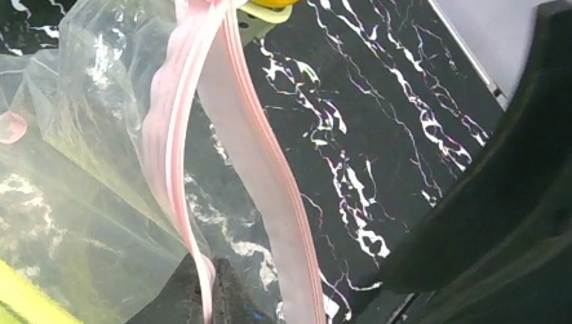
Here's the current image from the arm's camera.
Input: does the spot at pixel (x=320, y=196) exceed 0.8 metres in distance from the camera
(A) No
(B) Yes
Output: (A)
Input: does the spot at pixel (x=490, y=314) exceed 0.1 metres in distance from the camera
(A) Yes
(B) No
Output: (A)
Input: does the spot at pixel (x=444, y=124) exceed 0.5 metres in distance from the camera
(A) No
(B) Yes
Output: (B)
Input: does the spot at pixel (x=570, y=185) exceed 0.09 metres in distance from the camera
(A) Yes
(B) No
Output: (A)
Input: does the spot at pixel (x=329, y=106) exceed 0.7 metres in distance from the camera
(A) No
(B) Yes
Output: (A)
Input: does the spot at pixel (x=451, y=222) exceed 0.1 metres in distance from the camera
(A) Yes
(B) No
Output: (A)
